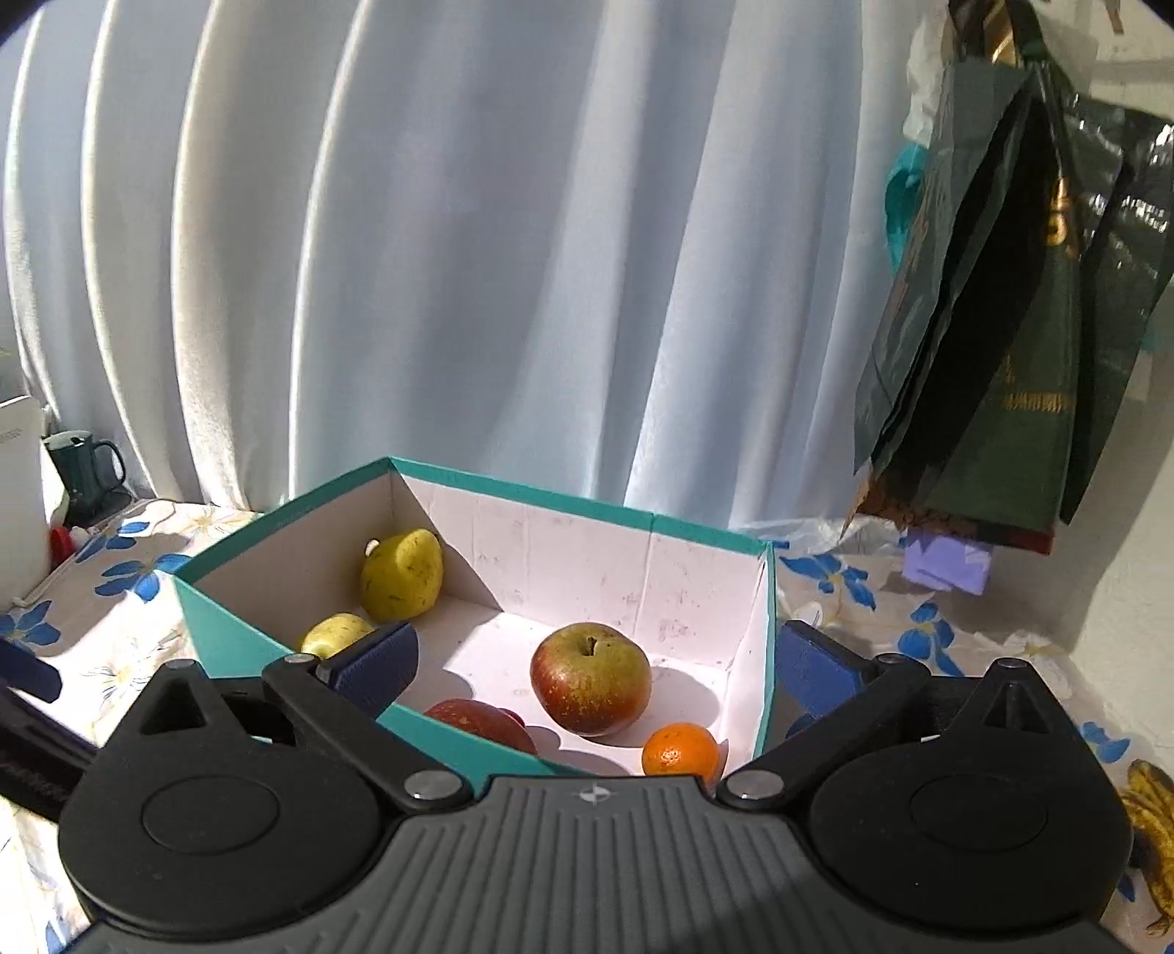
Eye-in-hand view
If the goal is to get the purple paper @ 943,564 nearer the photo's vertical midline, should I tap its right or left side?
right

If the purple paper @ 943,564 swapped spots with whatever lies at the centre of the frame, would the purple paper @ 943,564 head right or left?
left

